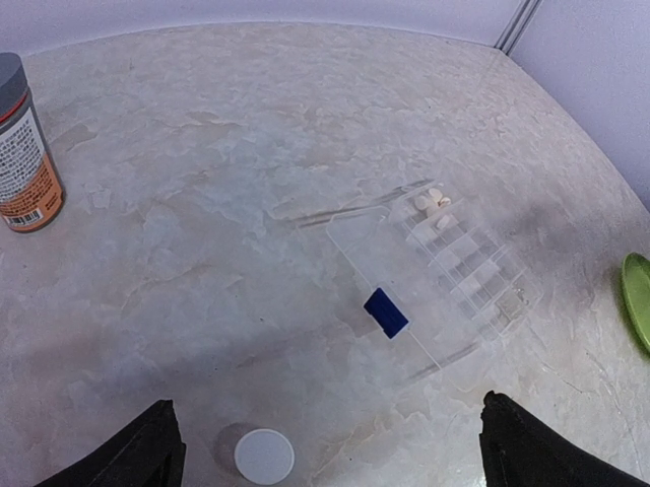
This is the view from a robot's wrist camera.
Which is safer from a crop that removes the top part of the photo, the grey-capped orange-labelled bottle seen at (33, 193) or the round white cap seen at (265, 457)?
The round white cap.
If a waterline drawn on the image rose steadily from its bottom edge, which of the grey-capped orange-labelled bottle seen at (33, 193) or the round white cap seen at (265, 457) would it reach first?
The round white cap.
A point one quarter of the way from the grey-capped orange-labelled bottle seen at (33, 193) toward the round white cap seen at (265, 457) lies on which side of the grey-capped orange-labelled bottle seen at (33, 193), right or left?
Right.
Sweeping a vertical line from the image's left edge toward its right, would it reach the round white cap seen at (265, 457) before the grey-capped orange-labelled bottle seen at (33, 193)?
No.
